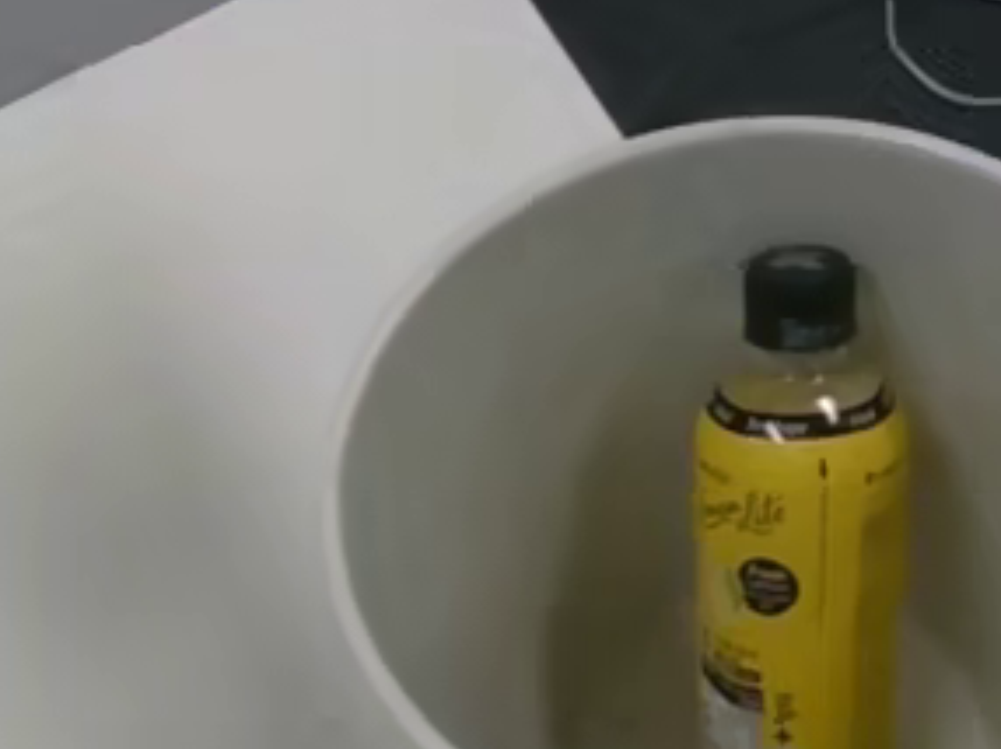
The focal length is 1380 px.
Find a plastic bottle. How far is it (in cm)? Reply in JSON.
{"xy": [799, 603], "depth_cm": 40.1}
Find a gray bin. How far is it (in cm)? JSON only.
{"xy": [453, 530], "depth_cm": 40.7}
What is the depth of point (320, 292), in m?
0.69
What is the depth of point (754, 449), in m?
0.39
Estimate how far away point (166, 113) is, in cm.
78.1
